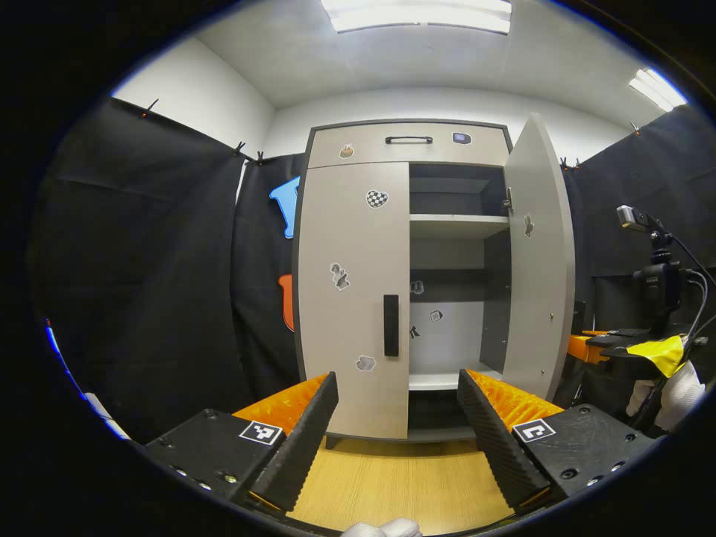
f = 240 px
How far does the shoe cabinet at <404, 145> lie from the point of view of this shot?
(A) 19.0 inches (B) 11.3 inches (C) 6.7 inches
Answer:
A
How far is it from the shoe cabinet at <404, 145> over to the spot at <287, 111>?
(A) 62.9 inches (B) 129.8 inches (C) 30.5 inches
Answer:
A
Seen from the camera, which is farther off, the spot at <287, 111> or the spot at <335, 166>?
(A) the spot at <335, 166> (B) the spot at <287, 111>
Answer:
B
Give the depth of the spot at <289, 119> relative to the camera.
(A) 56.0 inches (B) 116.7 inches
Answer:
A
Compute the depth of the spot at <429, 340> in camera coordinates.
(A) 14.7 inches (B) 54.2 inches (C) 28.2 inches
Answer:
C
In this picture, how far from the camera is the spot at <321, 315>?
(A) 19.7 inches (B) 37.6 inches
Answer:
A
